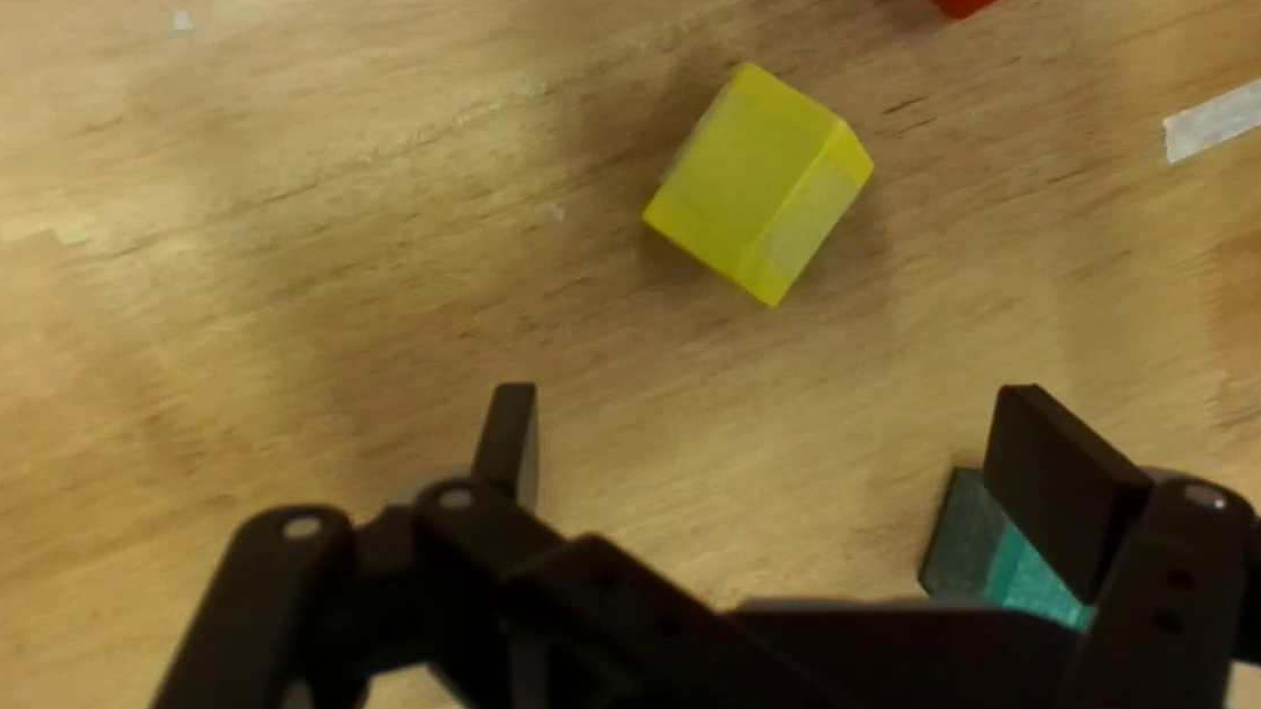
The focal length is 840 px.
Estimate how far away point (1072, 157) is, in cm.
22.9
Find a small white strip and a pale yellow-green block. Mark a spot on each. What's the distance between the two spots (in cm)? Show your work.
Small white strip: pixel (1245, 108), depth ≈ 23.5 cm
Pale yellow-green block: pixel (772, 165), depth ≈ 16.7 cm
Offset across the image ≈ 14.7 cm
Depth offset = 23.5 - 16.7 = 6.8 cm
Distance = √(offset across the image² + depth offset²) = √(14.7² + 6.8²) = 16.2 cm
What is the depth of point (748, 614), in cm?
9.8
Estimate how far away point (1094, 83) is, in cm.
22.4
